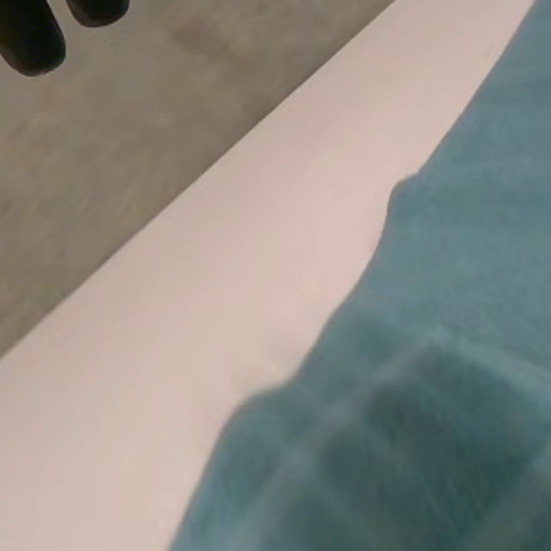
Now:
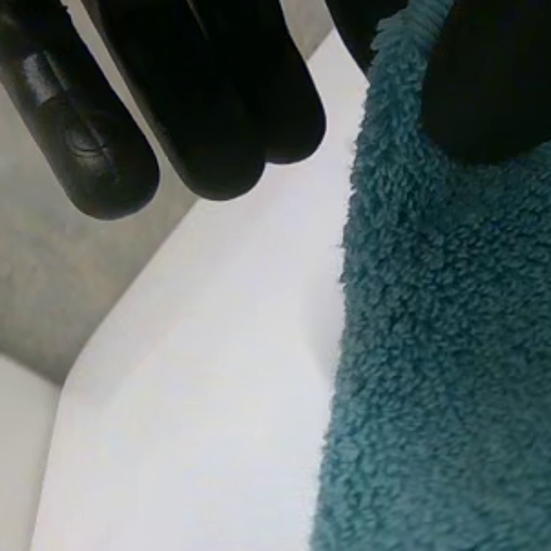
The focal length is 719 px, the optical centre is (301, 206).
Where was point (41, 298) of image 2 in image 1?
out of view
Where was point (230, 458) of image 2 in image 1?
out of view
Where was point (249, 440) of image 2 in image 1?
out of view
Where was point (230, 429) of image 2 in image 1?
out of view
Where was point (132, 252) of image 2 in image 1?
out of view
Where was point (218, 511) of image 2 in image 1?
out of view
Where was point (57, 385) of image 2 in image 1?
out of view
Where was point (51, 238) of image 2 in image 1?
out of view
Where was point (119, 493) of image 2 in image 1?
out of view
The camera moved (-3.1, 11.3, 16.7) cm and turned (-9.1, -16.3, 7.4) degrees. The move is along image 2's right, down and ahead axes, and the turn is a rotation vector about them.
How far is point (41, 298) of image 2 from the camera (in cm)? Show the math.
Match in image 1: out of view, so can't triangulate
Depth ≈ 56.0 cm
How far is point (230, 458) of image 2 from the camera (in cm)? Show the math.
Match in image 1: out of view, so can't triangulate
Depth ≈ 27.1 cm
